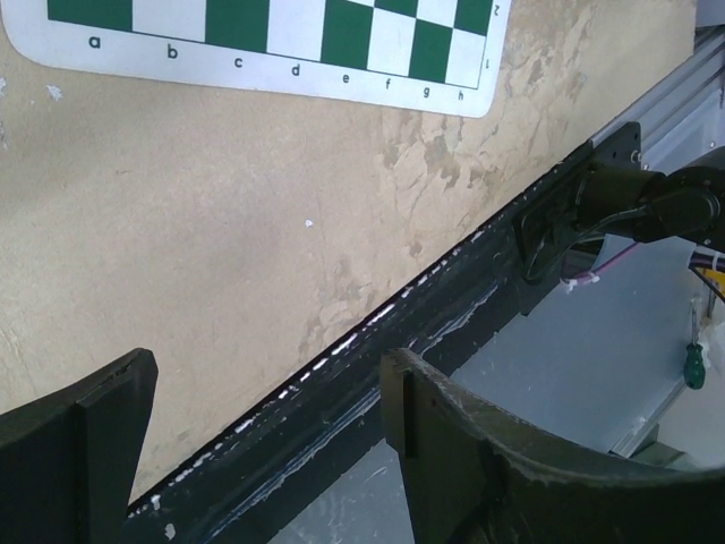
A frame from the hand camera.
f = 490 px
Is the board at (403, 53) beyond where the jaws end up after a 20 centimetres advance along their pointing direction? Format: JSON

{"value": true}

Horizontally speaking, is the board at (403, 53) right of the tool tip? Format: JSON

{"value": true}

